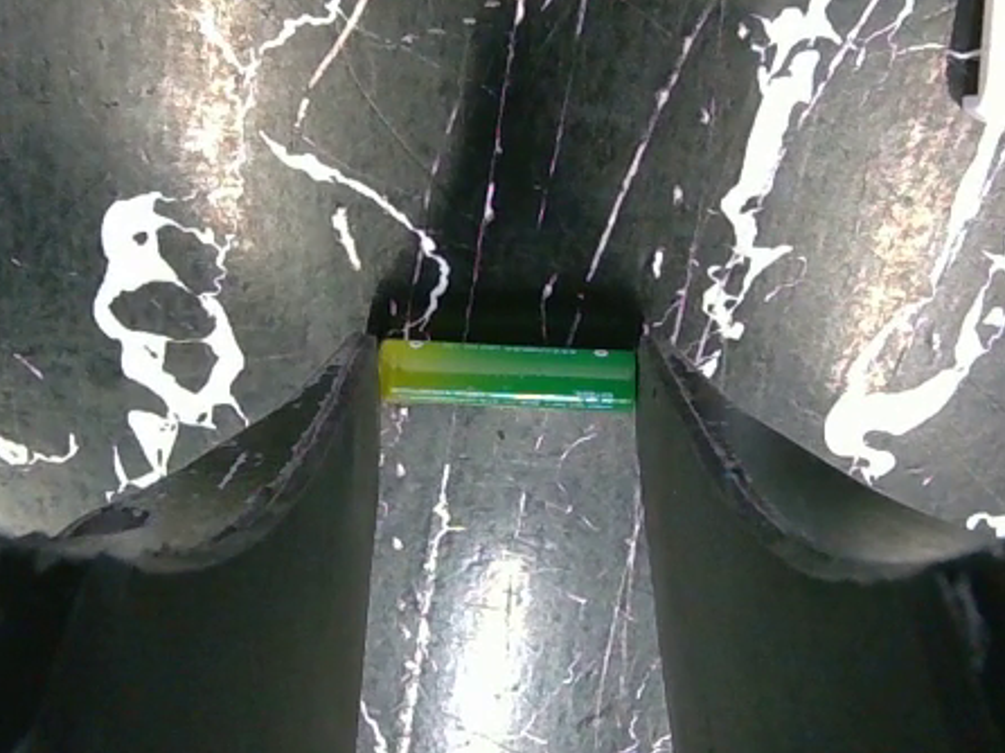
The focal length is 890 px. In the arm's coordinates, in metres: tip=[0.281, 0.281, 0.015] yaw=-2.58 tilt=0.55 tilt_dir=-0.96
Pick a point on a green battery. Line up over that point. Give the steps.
Green battery: pixel (465, 375)
Spot straight below the gripper: (516, 365)
Offset right in the picture ≈ -0.009 m
Offset up in the picture ≈ -0.001 m
Picture right, in the arm's axes = (cos(yaw), sin(yaw)) = (cos(-2.58), sin(-2.58)) = (-0.846, -0.533)
Picture up, in the arm's axes = (-sin(yaw), cos(yaw)) = (0.533, -0.846)
Move = offset right × picture right + offset up × picture up = -0.009 × (-0.846, -0.533) + (-0.001) × (0.533, -0.846) = (0.007, 0.006) m
New position = tip + move = (0.281, 0.281) + (0.007, 0.006) = (0.288, 0.287) m
Distance to move = √(0.007² + 0.006²) = 0.009 m
Lined up before the move (within 0.02 m)? 0.009 < 0.02, so yes
